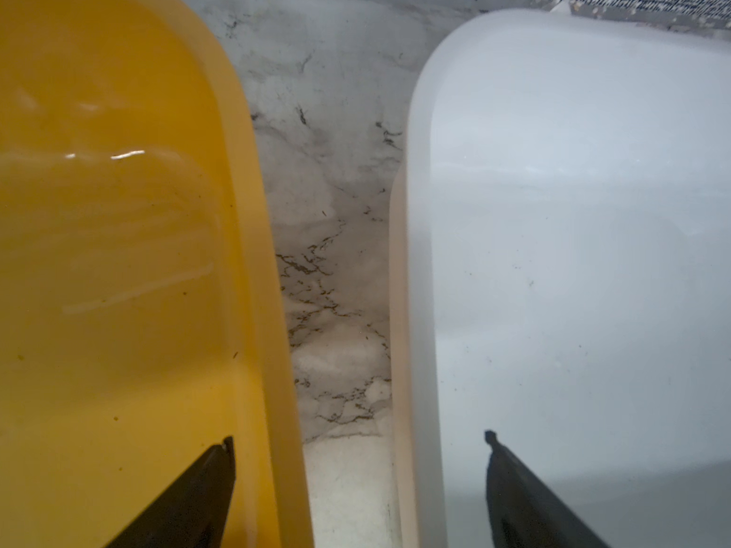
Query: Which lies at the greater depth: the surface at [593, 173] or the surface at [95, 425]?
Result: It would be the surface at [593, 173].
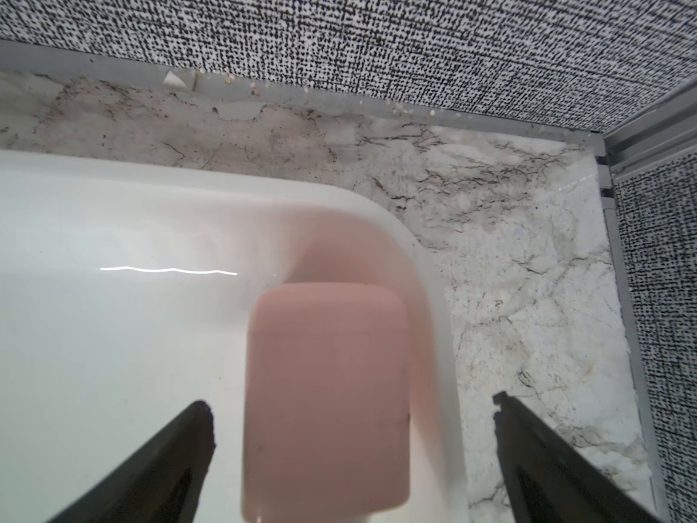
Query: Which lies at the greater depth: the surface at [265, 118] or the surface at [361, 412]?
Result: It would be the surface at [265, 118].
